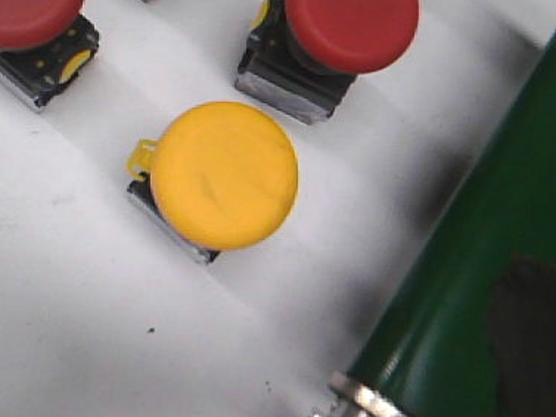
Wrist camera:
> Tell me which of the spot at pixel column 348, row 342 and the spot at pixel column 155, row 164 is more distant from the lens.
the spot at pixel column 348, row 342
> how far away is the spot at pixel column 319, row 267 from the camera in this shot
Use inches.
about 10.3 inches
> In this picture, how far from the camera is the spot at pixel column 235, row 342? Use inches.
about 9.9 inches
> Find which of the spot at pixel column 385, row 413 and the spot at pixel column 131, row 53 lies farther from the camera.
the spot at pixel column 131, row 53
